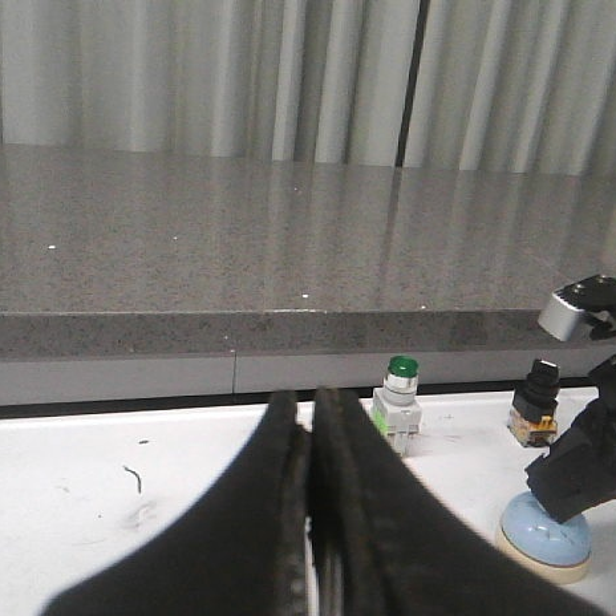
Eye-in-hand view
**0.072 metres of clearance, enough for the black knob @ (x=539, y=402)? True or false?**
true

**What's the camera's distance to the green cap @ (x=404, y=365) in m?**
0.524

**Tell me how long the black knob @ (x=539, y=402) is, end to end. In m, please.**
0.077

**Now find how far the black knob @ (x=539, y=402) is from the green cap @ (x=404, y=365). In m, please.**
0.133

